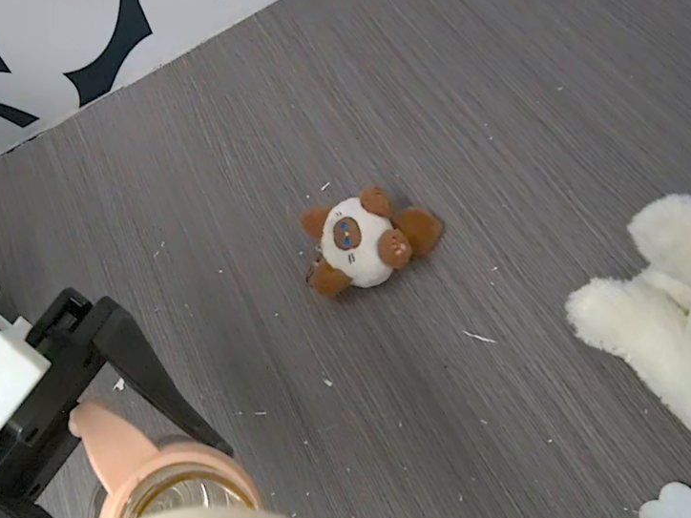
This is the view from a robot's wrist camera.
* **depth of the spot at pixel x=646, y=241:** 41.1 centimetres
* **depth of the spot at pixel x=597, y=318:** 45.8 centimetres
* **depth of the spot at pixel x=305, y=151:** 62.2 centimetres
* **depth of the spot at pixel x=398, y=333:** 51.7 centimetres
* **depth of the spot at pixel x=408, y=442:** 47.4 centimetres
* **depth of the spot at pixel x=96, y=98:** 76.1 centimetres
